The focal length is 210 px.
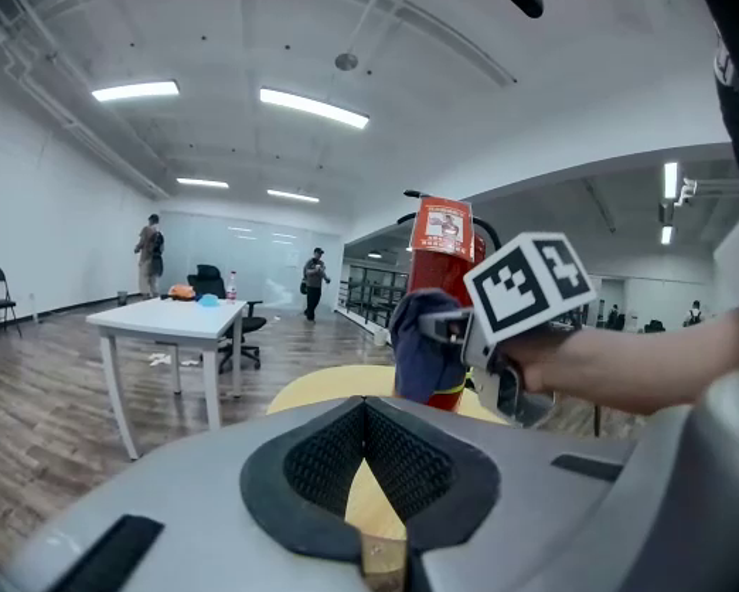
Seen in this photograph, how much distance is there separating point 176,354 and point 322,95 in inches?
144.05

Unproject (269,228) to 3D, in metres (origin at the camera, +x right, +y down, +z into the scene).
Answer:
(-2.778, -1.882, 5.472)

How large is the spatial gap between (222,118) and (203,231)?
3110 millimetres

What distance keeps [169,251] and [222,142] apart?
125.34 inches

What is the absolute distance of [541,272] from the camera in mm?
145

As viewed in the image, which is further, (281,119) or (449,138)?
(281,119)

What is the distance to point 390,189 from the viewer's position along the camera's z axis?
4118 millimetres

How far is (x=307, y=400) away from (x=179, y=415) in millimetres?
1398

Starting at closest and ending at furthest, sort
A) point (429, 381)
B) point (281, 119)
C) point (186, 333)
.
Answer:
point (429, 381)
point (186, 333)
point (281, 119)

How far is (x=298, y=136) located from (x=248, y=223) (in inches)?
111.23

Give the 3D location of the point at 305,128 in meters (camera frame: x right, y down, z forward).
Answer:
(-1.170, -3.106, 3.241)

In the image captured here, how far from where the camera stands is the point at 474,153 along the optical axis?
217.6cm

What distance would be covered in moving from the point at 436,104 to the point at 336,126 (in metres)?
1.778

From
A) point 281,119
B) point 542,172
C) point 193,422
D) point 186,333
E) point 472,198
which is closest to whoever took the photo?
point 186,333

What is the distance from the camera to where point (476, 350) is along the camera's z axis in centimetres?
18.4

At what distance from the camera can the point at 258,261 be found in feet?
17.700

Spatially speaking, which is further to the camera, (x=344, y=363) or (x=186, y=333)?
(x=344, y=363)

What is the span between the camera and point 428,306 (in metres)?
0.283

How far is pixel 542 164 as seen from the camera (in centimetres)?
144.8

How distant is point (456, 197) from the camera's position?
8.069 feet

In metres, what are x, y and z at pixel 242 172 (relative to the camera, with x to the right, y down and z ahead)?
(-3.350, -3.304, 4.684)

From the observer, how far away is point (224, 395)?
143.6 cm

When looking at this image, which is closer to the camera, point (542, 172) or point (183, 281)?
point (542, 172)
